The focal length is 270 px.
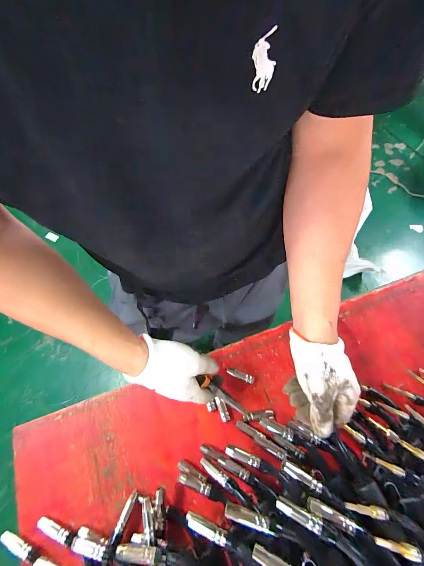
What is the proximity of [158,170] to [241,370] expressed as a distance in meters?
0.378

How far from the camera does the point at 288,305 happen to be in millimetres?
548

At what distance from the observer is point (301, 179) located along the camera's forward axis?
1.066 ft

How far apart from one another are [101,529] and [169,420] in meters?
0.187

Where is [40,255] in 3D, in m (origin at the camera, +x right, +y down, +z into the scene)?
(-0.213, -0.034, 0.330)

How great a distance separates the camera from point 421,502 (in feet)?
1.128

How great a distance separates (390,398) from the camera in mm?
471

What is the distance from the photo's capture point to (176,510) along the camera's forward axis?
0.425 meters

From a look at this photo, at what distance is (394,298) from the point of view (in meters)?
0.575

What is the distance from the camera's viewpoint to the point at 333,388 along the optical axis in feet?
1.085

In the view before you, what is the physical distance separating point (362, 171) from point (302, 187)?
6.5 centimetres

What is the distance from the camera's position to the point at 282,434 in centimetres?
40.2

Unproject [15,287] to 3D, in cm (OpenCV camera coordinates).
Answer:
(-22.1, 0.5, 29.9)

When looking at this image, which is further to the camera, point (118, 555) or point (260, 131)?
point (118, 555)

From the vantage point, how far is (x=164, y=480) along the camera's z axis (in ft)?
1.450

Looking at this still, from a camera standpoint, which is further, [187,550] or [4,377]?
[4,377]

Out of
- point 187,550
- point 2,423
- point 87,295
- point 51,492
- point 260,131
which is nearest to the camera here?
point 260,131

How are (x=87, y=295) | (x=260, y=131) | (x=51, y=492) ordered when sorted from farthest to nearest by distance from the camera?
(x=51, y=492) > (x=87, y=295) > (x=260, y=131)

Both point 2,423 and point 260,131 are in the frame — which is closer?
point 260,131

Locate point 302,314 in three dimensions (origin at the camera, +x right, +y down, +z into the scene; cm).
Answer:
(12.0, 4.2, 35.3)

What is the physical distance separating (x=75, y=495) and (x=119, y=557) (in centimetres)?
14.1

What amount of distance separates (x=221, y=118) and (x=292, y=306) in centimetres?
25.4

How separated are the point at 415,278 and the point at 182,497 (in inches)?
24.62
